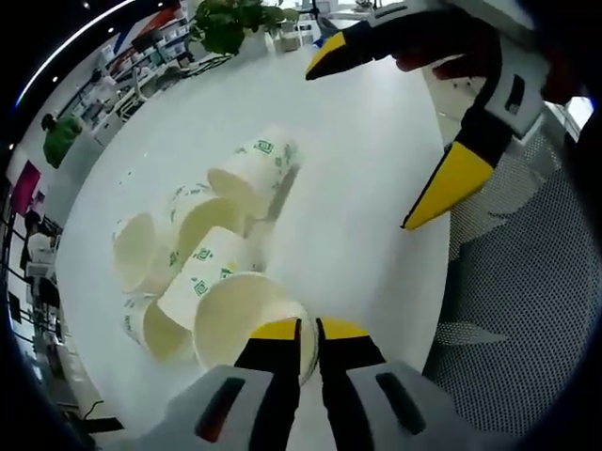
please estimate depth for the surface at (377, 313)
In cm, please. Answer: 15.8
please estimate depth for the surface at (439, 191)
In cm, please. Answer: 7.7
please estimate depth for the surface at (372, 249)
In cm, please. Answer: 18.4
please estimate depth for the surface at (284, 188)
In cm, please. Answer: 22.8
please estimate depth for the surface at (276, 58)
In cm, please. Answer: 46.5
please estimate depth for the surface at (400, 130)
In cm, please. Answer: 24.8
